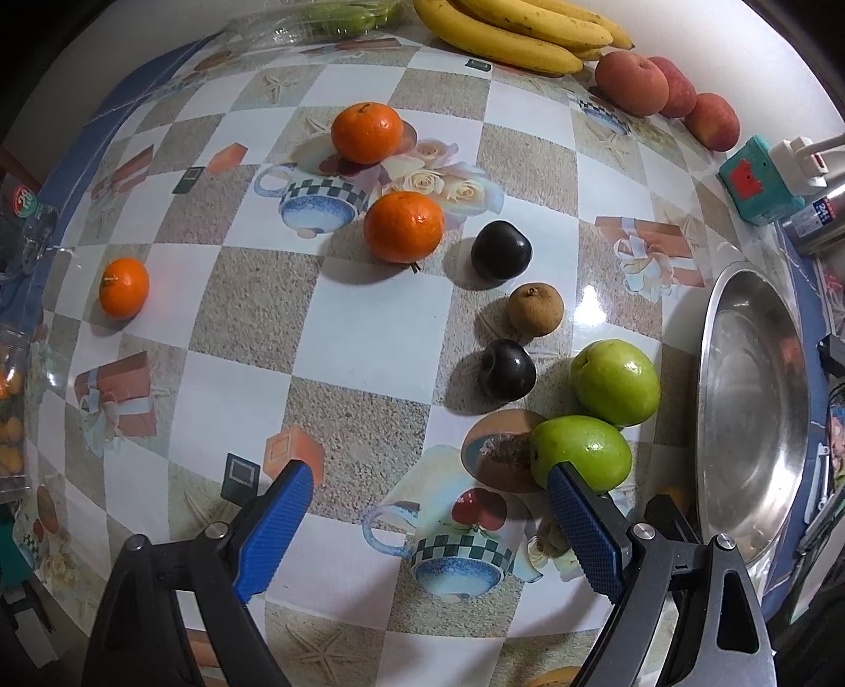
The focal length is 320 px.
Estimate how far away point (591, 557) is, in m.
0.073
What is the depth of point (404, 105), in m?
0.164
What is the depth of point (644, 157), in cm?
17.8
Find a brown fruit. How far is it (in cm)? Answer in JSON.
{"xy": [535, 306], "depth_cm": 13.2}
